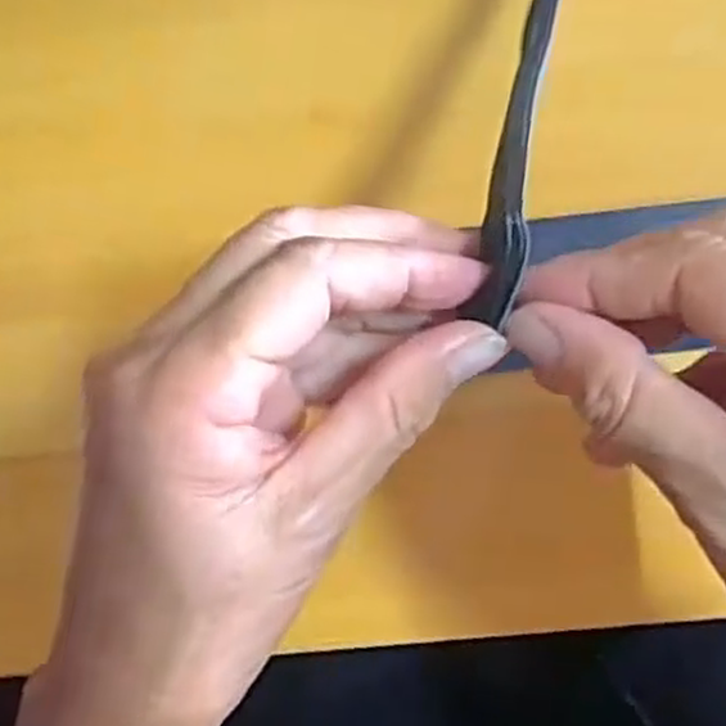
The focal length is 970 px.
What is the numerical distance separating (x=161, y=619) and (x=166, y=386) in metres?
0.050

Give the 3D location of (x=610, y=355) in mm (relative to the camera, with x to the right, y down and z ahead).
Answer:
(52, -2, 201)

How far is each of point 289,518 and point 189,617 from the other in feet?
0.092

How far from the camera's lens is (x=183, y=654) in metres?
0.202

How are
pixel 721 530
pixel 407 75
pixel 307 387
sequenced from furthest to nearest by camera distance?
pixel 407 75 > pixel 307 387 > pixel 721 530

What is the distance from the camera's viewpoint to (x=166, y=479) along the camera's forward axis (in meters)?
0.192

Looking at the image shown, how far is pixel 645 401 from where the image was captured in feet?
0.645

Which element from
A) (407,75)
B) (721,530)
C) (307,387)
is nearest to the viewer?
(721,530)

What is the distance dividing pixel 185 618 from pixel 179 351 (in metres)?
0.055

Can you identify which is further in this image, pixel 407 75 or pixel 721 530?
pixel 407 75

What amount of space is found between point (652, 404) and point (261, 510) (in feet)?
0.274

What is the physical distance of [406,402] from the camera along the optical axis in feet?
0.703

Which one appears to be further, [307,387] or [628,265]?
[307,387]

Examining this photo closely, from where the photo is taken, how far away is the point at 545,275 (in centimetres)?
21.2

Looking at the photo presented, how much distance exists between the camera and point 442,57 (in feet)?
1.072

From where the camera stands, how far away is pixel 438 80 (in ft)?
1.077

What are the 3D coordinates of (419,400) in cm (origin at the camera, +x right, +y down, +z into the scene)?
(1.3, 0.8, 21.5)

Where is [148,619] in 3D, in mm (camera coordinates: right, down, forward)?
(-44, 53, 202)

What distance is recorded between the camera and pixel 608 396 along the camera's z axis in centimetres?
20.1

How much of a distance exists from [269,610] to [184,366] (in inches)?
2.28

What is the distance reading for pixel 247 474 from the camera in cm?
20.0

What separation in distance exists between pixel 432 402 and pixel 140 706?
89 mm

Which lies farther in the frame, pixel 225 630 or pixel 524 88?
pixel 524 88
